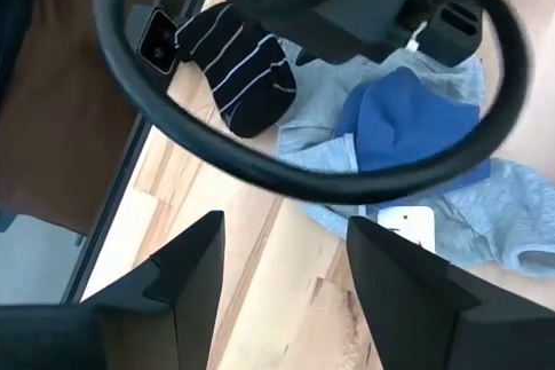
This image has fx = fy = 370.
Operator: which way to nudge the arm for the white paper tag, left or right
Robot: Looks like right.
Operator: How far ahead, along the approach direction, is the white paper tag from the gripper fingers? No need to be exact.
Robot: It's 0.12 m.
